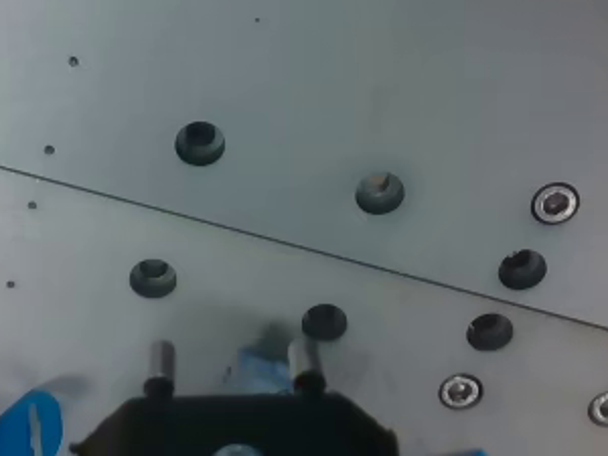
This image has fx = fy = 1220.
The depth of point [294, 262] is 474 mm.
The depth of point [153, 244] is 465 mm.
The depth of point [412, 333] is 495 mm.
The depth of point [175, 21] is 422 mm.
The depth of point [118, 161] is 447 mm.
